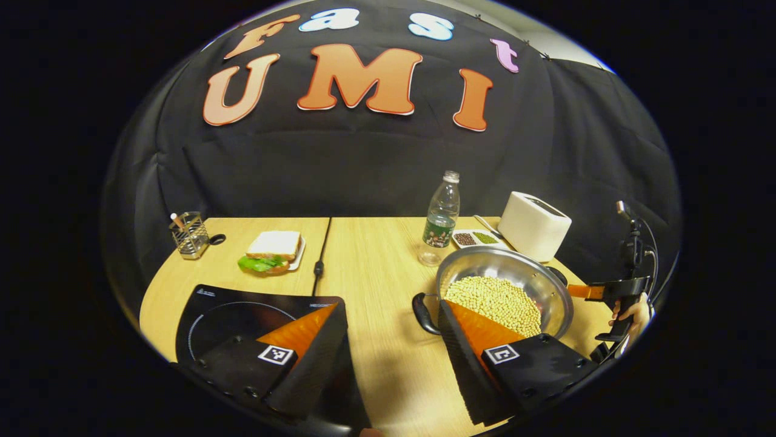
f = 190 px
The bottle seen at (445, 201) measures 6.0 cm across.
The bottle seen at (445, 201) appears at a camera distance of 35.7 cm.
